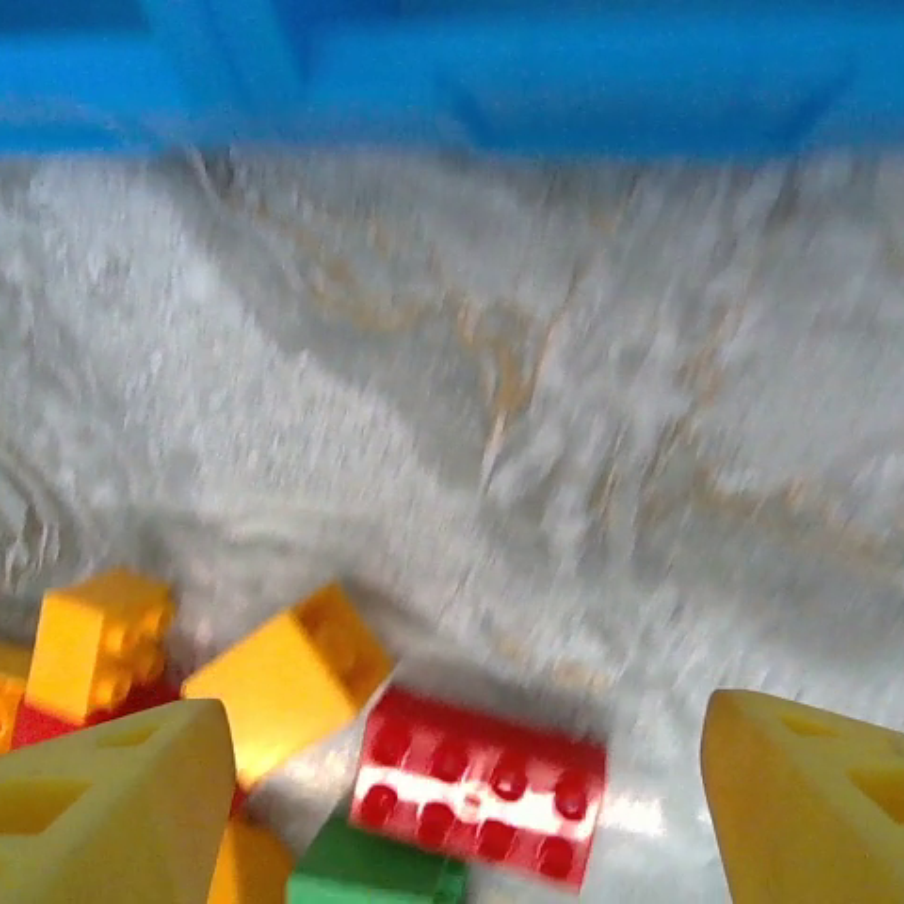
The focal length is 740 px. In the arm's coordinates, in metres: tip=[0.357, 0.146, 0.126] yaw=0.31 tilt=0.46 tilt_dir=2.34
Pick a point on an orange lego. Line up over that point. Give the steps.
Orange lego: pixel (294, 675)
Where the gripper would land: (553, 571)
Error right in the image: about -0.060 m
Error up in the image: about -0.022 m
Image right, in the arm's axes = (cos(yaw), sin(yaw)) = (cos(0.31), sin(0.31)) = (0.952, 0.305)
Image up, in the arm's axes = (-sin(yaw), cos(yaw)) = (-0.305, 0.952)
Move = error right * image right + error up * image up = -0.060 * (0.952, 0.305) + (-0.022) * (-0.305, 0.952) = (-0.050, -0.039) m
New position = tip + move = (0.357, 0.146) + (-0.050, -0.039) = (0.307, 0.107) m
Length of the move = sqrt((-0.050)^2 + (-0.039)^2) = 0.063 m
Lined up already (within 0.02 m)? 0.063 >= 0.02, so no
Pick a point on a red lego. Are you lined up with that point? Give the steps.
Red lego: pixel (481, 782)
Where the gripper would land: (553, 571)
Error right in the image: about -0.016 m
Error up in the image: about -0.051 m
Image right, in the arm's axes = (cos(yaw), sin(yaw)) = (cos(0.31), sin(0.31)) = (0.952, 0.305)
Image up, in the arm's axes = (-sin(yaw), cos(yaw)) = (-0.305, 0.952)
Move = error right * image right + error up * image up = -0.016 * (0.952, 0.305) + (-0.051) * (-0.305, 0.952) = (0.000, -0.053) m
New position = tip + move = (0.357, 0.146) + (0.000, -0.053) = (0.357, 0.093) m
Length of the move = sqrt(0.000^2 + (-0.053)^2) = 0.053 m
Lined up (within 0.02 m)? 0.053 >= 0.02, so no
